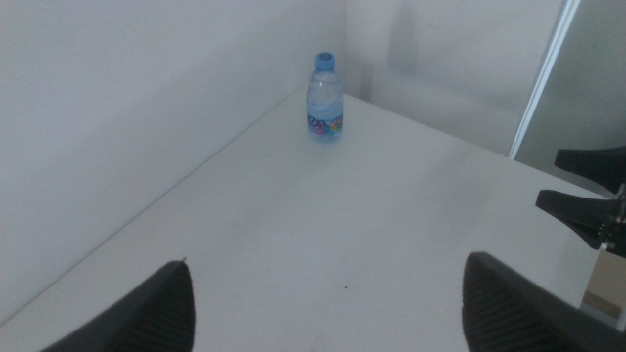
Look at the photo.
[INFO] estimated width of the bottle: 2.3 in
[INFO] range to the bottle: 28.8 in
